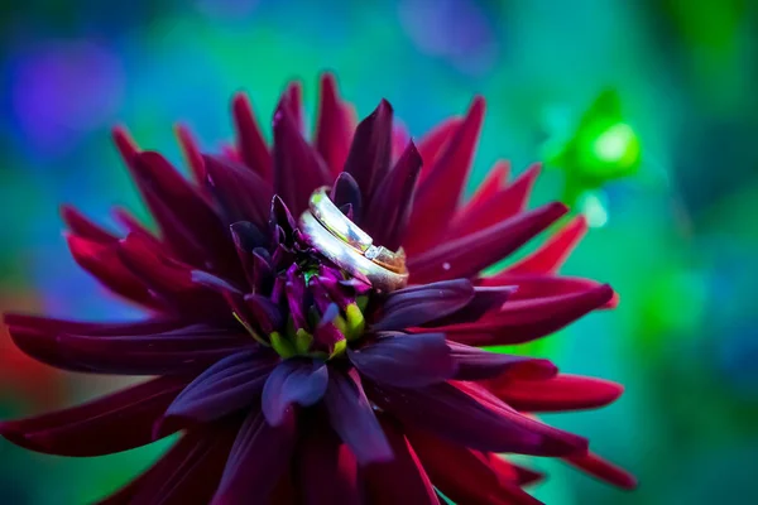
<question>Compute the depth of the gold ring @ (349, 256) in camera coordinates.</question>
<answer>Somewhere near 21.8 cm.</answer>
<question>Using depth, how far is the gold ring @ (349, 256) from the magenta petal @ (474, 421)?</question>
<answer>Approximately 3.8 cm.</answer>
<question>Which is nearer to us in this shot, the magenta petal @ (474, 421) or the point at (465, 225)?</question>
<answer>The magenta petal @ (474, 421) sits closer.</answer>
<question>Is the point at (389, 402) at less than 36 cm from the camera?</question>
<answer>yes</answer>
